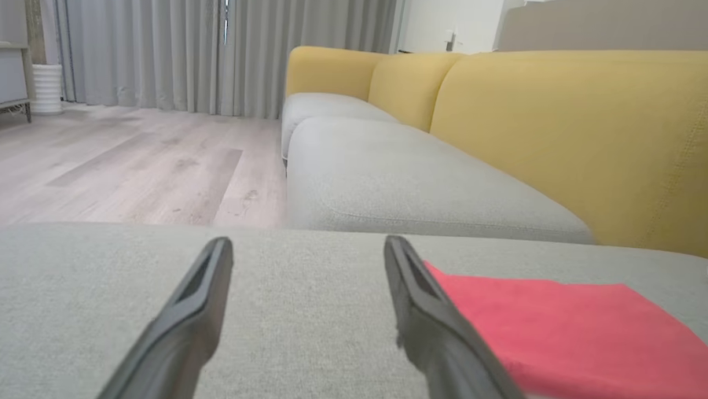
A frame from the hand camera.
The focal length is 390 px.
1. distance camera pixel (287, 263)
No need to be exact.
approx. 0.4 meters
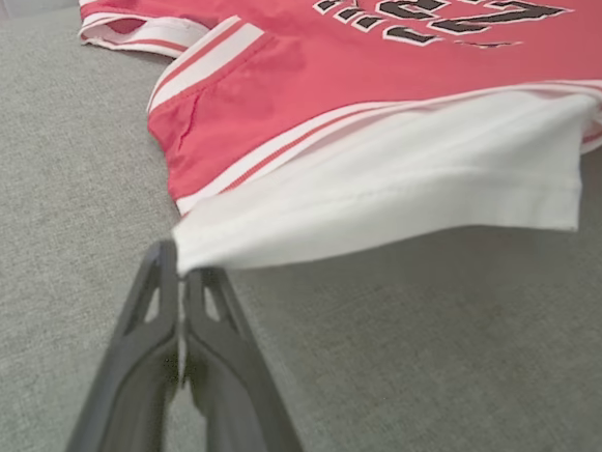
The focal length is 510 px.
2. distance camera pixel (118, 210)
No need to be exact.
approx. 0.2 meters
